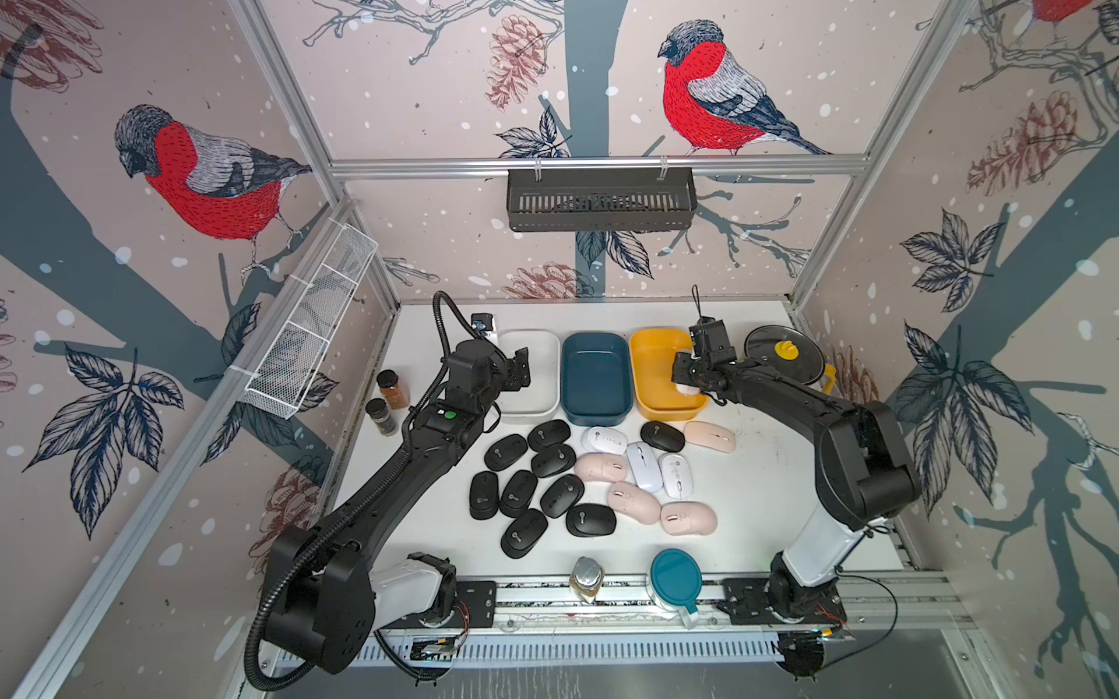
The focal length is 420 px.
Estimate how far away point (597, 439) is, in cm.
92.2
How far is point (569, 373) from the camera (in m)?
1.064
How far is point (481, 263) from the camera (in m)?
1.188
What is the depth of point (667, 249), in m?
1.160
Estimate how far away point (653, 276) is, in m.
1.232
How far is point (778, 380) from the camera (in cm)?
62.4
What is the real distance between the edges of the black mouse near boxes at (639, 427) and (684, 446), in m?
0.106
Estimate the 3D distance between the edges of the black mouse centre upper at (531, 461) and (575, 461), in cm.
9.5
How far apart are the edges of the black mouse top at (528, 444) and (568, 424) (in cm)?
10.0
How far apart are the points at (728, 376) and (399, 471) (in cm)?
50.3
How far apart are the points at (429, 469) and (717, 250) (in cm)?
94.4
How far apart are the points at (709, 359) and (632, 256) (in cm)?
51.0
